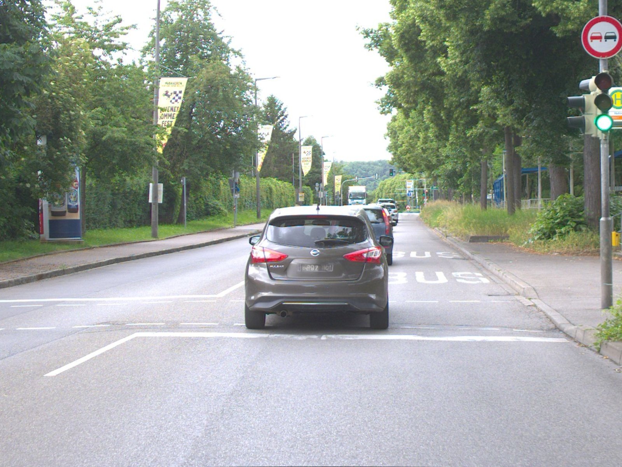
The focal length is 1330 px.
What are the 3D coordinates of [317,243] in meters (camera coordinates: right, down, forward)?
(0.07, 0.11, 15.53)

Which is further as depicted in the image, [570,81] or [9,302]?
[570,81]

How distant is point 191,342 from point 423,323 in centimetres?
374

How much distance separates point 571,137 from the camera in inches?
1482

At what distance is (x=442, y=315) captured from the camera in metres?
18.7

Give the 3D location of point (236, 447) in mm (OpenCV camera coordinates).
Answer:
(-476, 1365, 8582)

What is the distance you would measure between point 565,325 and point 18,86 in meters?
17.5

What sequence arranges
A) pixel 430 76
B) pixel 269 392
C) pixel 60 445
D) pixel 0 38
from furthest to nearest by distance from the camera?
pixel 430 76 > pixel 0 38 > pixel 269 392 > pixel 60 445

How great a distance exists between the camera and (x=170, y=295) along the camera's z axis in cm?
2303

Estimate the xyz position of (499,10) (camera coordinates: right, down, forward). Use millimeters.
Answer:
(4529, -5312, 32002)

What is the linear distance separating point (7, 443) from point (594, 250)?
2755cm

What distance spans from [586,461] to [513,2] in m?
24.8

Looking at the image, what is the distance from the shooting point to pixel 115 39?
49.6m

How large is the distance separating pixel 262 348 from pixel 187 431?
5.26 meters

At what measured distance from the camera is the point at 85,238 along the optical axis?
4447 cm

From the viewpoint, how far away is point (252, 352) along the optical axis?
14072 mm

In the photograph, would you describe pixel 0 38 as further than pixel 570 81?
No

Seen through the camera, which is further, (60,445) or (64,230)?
(64,230)

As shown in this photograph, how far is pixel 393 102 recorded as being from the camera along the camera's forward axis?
2007 inches

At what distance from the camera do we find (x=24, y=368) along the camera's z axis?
12.8 meters

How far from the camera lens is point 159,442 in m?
8.78

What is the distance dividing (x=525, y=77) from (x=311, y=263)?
2167 cm

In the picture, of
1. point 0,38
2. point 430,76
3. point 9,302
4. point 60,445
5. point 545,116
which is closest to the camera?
point 60,445
